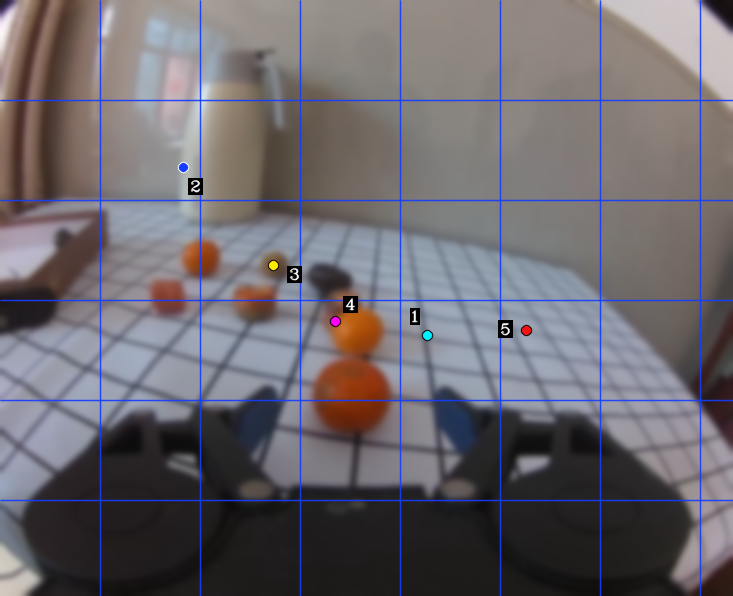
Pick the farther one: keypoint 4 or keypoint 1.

Keypoint 1.

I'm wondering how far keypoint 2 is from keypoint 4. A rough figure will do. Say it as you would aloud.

Thirty-nine centimetres.

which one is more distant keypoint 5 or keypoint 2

Keypoint 2.

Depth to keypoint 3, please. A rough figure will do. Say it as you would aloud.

Thirty-three centimetres.

